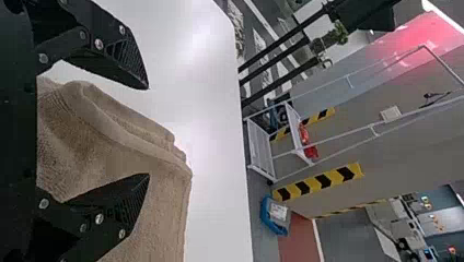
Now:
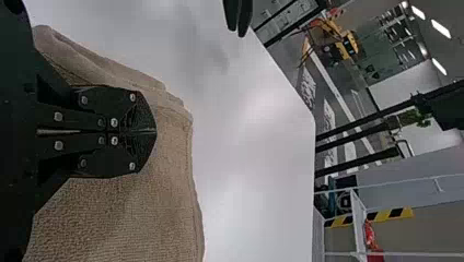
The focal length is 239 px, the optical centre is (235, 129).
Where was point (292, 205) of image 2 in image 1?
[219, 83]
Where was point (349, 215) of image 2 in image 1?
[288, 126]
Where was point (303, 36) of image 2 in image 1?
out of view
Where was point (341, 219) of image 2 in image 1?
[282, 131]
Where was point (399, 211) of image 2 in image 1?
[325, 112]
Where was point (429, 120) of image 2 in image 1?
[347, 37]
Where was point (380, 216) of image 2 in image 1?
[311, 120]
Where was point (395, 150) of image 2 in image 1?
[315, 59]
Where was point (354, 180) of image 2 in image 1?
[288, 97]
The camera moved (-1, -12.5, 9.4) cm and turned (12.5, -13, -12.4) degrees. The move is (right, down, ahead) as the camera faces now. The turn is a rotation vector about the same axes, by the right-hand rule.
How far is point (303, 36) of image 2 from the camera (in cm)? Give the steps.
Same point in image 1: out of view, so can't triangulate
Depth ≈ 484.7 cm
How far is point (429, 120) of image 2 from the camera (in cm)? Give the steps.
Same point in image 1: (347, 37)
Lens distortion: small
With the camera's turn undone = (347, 37) rotated by (-12.5, 13, 12.4) degrees = (428, 118)
Disparity in y = 118 − 120 = -2 px, too small to triangulate
Depth ≈ 853.5 cm
